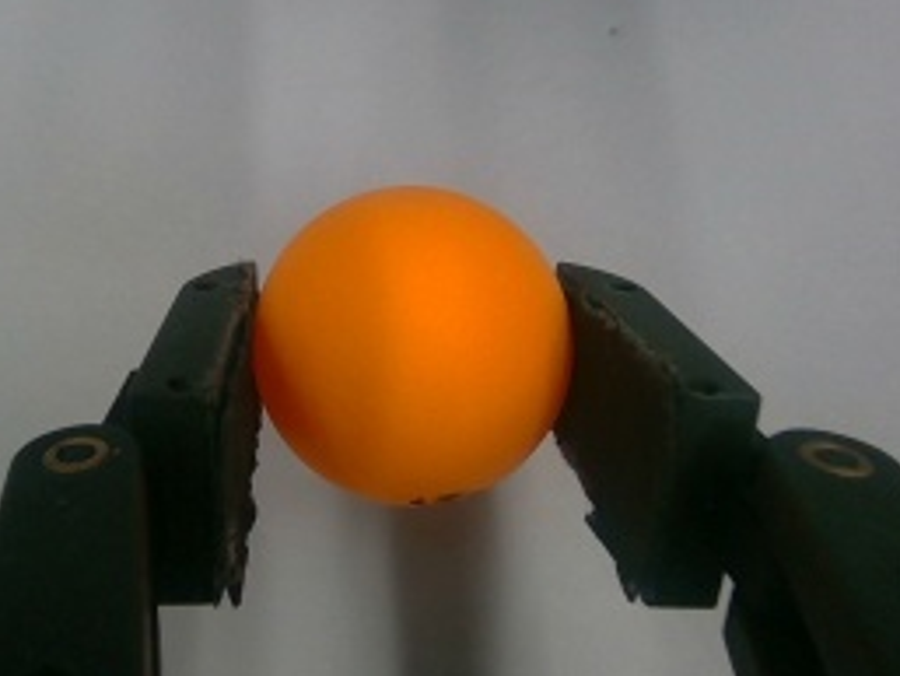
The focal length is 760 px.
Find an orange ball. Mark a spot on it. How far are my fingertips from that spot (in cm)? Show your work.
Where the fingertips would meet: pixel (404, 327), depth ≈ 11.4 cm
Orange ball: pixel (414, 330), depth ≈ 7.2 cm
Forward = object depth - fingertip depth = 7.2 - 11.4 = -4.2 cm
Right of the fingertips ≈ -0.2 cm
Down from the fingertips ≈ -0.2 cm
Straight-line distance = √(forward² + right² + down²) = √((-4.2)² + (-0.2)² + (-0.2)²) = 4.2 cm
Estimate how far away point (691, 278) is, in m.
0.139
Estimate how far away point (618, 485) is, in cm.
7.8
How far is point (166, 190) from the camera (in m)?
0.153
